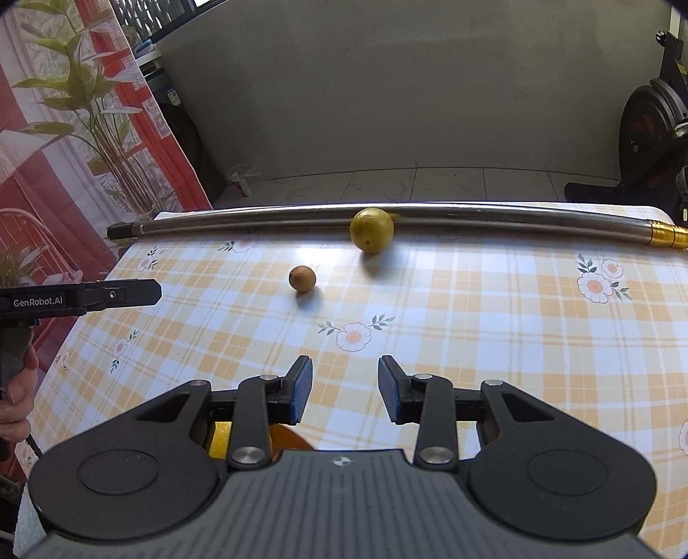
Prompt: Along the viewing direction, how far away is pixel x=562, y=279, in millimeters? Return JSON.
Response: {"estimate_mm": 254}

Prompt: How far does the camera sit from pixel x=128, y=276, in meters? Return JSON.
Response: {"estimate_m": 0.466}

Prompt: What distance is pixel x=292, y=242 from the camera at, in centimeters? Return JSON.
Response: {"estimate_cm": 39.6}

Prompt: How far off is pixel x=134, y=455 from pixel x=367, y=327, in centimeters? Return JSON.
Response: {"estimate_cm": 24.4}

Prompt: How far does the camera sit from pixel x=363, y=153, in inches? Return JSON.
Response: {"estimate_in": 53.8}

